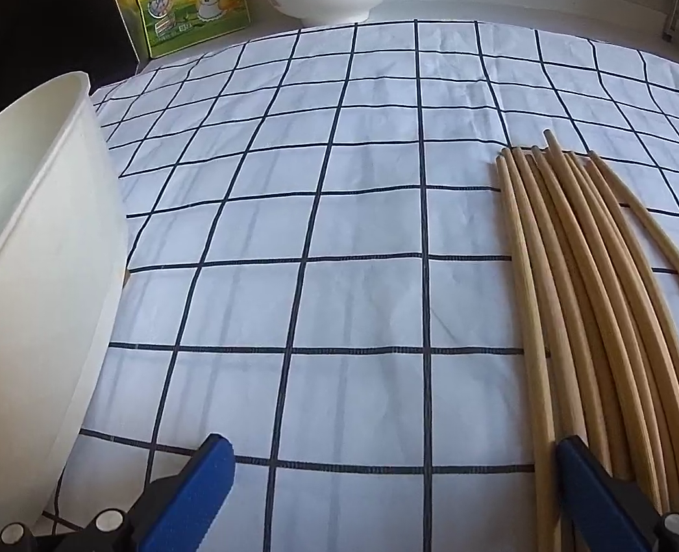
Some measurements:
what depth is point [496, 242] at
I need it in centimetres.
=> 15 cm
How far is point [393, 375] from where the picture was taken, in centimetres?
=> 12 cm
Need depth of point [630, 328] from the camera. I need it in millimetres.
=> 110 mm
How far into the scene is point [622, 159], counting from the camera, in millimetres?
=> 175 mm
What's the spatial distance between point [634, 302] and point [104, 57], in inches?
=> 21 in
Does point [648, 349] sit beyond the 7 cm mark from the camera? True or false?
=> true
